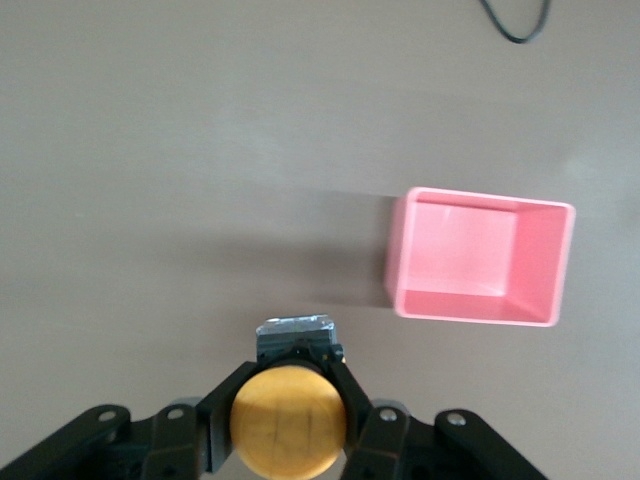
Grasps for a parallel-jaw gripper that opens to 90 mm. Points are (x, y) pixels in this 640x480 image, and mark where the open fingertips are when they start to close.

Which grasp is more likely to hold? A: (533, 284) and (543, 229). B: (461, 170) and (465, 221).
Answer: B

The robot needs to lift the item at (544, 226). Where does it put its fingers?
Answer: [[489, 183], [490, 215]]

